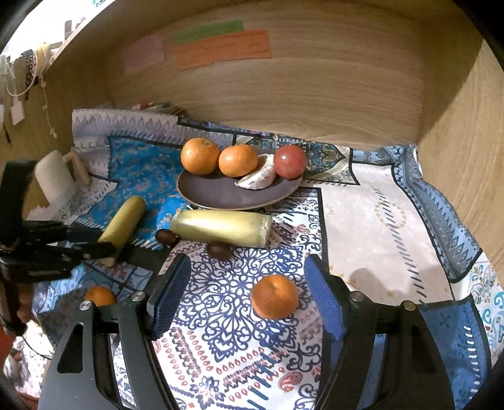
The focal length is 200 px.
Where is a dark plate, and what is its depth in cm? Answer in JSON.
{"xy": [214, 191], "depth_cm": 28.3}
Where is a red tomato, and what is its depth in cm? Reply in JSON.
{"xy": [291, 161], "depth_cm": 25.5}
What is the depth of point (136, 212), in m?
0.237
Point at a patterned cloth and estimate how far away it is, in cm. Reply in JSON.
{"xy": [384, 231], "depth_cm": 19.8}
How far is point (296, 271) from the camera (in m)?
0.174
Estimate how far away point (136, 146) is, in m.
0.318
